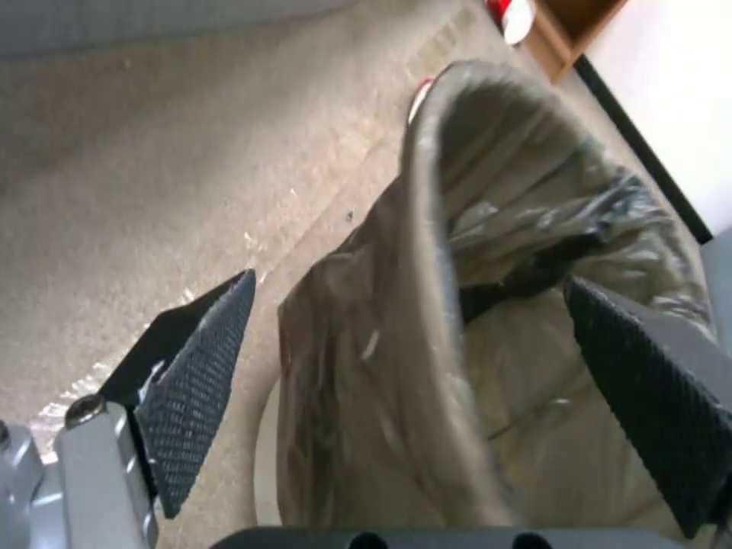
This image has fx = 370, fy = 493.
Compute the depth of pixel (598, 484) in camera coordinates.
[A] 244 millimeters
[B] 120 millimeters
[C] 492 millimeters
[D] 60 millimeters
A

please estimate depth for pixel (568, 419)
[A] 263 millimeters
[B] 674 millimeters
[C] 164 millimeters
[D] 421 millimeters
A

Camera distance of pixel (96, 254)?
[A] 173 millimeters
[B] 404 millimeters
[C] 264 millimeters
[D] 619 millimeters
C

Tell me the distance between the camera and pixel (558, 78).
[A] 1904 millimeters
[B] 636 millimeters
[C] 1101 millimeters
[D] 368 millimeters
C

